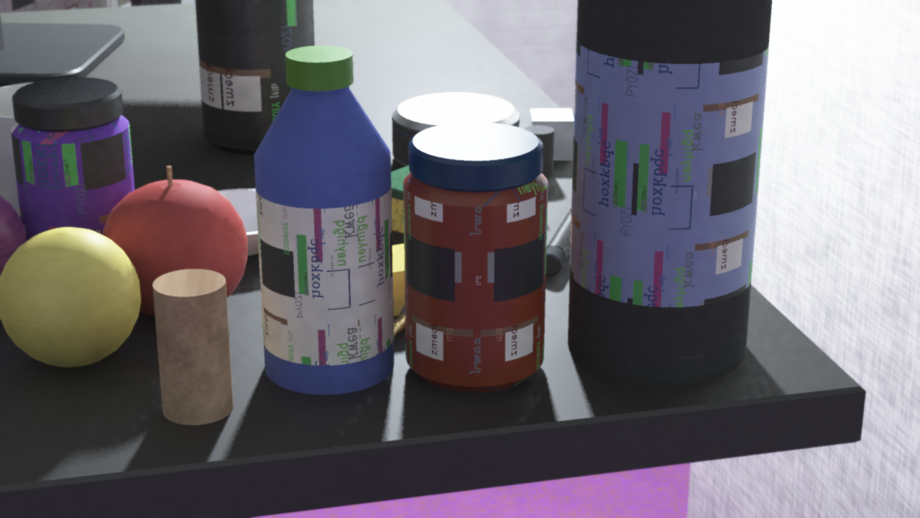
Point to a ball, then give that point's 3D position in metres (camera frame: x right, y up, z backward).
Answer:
(69, 297), at (-0.179, -0.018, -0.714)

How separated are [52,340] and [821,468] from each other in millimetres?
956

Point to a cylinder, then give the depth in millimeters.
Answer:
(193, 346), 683 millimeters

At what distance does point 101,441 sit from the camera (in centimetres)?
68.3

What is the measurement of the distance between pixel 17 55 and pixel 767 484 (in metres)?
0.87

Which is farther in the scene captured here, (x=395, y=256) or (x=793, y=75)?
(x=793, y=75)

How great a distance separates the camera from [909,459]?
4.349ft

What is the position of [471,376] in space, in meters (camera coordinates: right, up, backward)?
(0.005, -0.054, -0.718)

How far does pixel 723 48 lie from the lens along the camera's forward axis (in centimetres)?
67.8

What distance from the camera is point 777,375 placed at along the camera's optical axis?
74.4 centimetres

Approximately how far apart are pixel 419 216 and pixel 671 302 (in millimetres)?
123

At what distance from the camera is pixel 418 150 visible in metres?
0.70

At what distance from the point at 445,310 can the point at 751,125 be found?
16.1 centimetres

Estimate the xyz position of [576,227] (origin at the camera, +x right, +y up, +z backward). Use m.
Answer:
(0.055, 0.015, -0.739)

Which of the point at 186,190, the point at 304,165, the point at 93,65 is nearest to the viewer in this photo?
the point at 304,165

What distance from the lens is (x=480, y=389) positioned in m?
0.72

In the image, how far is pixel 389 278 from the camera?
2.387ft

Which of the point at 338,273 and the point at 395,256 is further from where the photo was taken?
the point at 395,256

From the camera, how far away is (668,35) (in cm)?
67.3
